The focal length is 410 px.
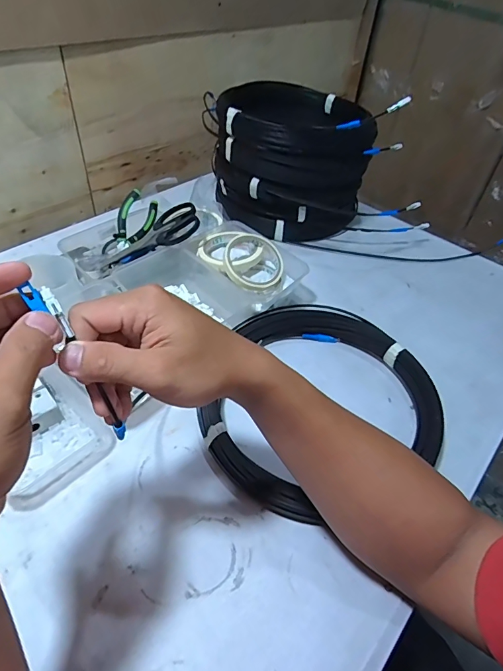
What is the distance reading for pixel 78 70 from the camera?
2.397 ft

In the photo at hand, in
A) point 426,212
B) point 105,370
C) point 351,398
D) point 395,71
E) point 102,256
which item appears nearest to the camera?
point 105,370

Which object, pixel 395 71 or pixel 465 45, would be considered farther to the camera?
pixel 395 71

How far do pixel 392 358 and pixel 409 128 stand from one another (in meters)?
1.046

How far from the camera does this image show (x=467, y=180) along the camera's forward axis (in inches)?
47.77

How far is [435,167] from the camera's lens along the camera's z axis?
1268 millimetres

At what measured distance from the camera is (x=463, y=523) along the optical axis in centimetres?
31.9

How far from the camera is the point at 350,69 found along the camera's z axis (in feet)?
4.241

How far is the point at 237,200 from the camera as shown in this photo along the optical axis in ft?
2.445

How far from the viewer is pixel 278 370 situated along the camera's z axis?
0.295 m

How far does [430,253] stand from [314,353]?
0.366m

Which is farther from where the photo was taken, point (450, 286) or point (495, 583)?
point (450, 286)

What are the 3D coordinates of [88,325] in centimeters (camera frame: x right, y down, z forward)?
(-9.9, -0.6, 24.5)

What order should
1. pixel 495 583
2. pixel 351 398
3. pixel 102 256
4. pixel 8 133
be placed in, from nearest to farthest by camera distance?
pixel 495 583 < pixel 351 398 < pixel 102 256 < pixel 8 133

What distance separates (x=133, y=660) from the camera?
328mm

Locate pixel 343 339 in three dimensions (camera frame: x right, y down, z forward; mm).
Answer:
(133, 6, 584)

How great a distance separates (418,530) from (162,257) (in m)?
0.500

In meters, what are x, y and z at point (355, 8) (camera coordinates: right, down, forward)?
(0.308, -0.970, 1.207)

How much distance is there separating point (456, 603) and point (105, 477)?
13.32 inches

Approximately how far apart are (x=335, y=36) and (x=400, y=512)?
4.394 feet

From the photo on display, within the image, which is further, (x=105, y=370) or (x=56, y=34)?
(x=56, y=34)

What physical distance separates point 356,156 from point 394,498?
55.0 cm

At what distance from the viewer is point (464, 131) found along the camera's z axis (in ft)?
3.802
